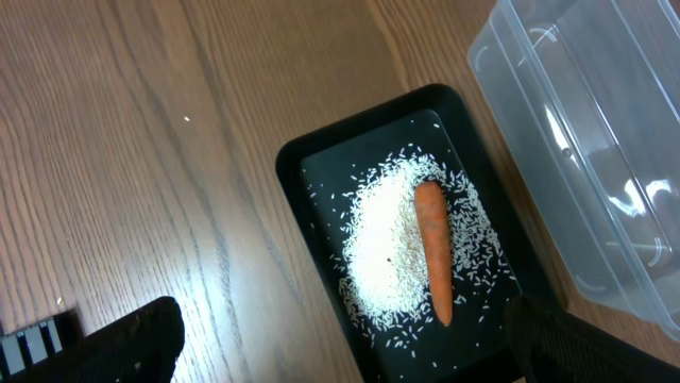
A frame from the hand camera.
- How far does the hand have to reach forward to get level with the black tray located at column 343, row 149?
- Approx. 26.6 cm.
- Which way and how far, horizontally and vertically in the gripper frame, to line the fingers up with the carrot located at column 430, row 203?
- The sideways and vertical offset from the gripper's axis to the carrot located at column 430, row 203 is 8.3 cm to the right and 8.1 cm down.
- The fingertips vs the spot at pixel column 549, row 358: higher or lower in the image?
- In the image, the fingertips appear higher than the spot at pixel column 549, row 358.
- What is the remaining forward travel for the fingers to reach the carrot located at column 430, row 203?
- I'd say 21.7 cm.
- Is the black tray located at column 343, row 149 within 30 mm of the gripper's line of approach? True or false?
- False
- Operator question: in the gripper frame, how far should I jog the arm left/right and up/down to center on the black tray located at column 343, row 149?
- The gripper should go 0.1 cm to the right and 4.4 cm down.
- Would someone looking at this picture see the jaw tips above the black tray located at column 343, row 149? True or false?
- False.
